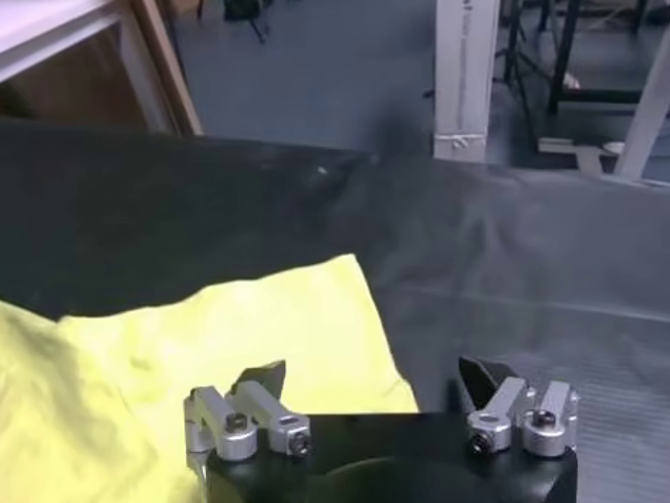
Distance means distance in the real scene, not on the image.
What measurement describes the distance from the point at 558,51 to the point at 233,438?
2123 millimetres

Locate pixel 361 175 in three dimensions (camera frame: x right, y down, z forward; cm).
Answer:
(2.1, -5.9, 36.8)

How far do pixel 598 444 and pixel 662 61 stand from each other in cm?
116.5

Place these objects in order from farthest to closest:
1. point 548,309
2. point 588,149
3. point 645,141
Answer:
point 588,149, point 645,141, point 548,309

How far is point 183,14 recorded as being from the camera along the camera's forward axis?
3.470 meters

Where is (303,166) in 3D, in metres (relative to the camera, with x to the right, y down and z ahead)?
(-0.026, -0.069, 0.385)

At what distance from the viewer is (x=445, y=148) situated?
3.459 feet

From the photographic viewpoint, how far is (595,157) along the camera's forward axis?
1.721 meters

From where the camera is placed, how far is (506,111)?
80.45 inches

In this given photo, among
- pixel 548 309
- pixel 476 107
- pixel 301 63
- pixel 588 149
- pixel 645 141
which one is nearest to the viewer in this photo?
pixel 548 309

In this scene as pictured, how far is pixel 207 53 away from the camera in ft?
9.568

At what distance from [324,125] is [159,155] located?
5.883 feet

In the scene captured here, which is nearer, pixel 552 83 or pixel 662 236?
pixel 662 236

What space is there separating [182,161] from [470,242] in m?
0.255

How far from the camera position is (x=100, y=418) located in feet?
0.758

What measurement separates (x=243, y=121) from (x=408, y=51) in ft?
3.522

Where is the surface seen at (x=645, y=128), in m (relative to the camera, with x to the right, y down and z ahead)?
(0.781, -0.309, 1.145)

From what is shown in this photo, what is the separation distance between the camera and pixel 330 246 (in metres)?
0.312

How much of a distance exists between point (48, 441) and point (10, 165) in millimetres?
311

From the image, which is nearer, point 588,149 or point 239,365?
point 239,365

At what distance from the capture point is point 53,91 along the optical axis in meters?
0.958

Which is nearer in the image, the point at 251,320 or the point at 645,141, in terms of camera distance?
the point at 251,320

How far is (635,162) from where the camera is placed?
1.215m
